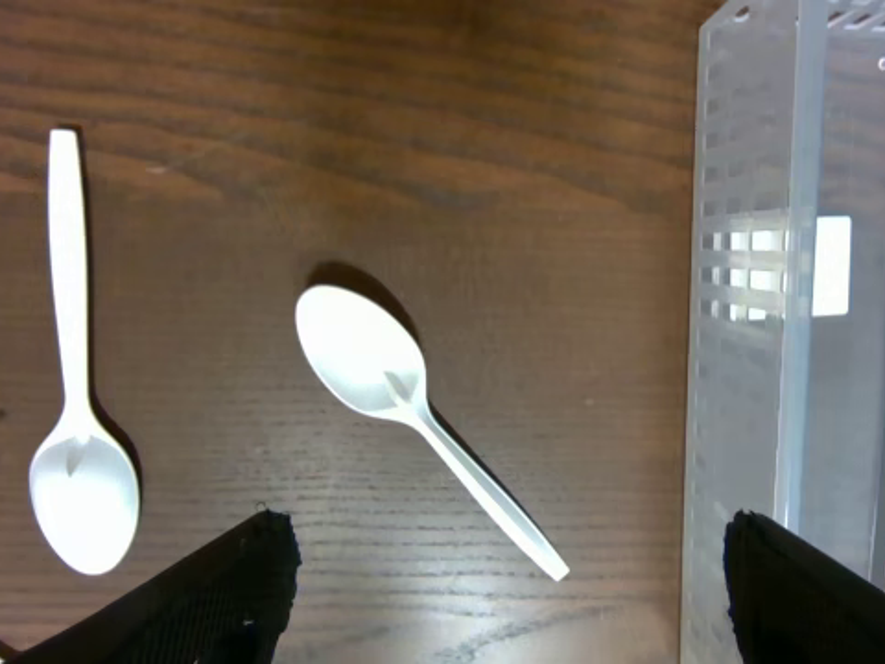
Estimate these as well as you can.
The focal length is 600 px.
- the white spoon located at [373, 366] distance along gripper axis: 0.14 metres
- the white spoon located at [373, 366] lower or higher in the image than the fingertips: higher
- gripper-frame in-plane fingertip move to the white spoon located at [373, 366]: 0.05 metres left / 0.04 metres down
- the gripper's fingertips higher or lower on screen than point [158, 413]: lower
